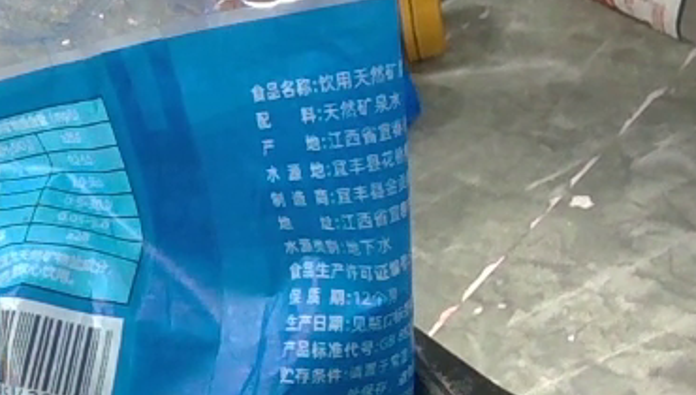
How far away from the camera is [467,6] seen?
43.5 centimetres

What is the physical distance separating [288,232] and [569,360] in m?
0.223

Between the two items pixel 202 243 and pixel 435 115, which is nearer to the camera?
pixel 202 243

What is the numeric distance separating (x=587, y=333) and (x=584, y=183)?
0.068 metres

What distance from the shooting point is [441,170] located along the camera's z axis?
0.376m

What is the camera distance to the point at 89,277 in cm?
10.4

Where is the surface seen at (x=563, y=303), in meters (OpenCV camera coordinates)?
(0.079, 0.040, 0.317)

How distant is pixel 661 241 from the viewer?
1.046ft

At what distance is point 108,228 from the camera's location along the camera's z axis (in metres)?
0.104

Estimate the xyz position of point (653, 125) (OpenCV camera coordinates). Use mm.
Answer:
(121, -29, 351)

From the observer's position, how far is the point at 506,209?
35.1 cm

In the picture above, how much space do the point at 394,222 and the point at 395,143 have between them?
0.40 inches

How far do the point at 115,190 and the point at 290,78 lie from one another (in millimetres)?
27

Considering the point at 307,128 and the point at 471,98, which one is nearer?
the point at 307,128

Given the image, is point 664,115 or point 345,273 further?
point 664,115

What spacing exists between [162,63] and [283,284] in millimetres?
32

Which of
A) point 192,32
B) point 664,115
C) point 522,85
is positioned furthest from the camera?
point 522,85

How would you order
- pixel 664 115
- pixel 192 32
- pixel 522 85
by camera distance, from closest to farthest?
pixel 192 32 < pixel 664 115 < pixel 522 85

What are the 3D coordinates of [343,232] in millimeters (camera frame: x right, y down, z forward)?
(-1, 5, 105)

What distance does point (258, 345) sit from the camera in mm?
104

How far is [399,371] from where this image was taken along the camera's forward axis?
0.362ft

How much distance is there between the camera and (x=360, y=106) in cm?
10.4

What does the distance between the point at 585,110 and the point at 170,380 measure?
0.298 meters
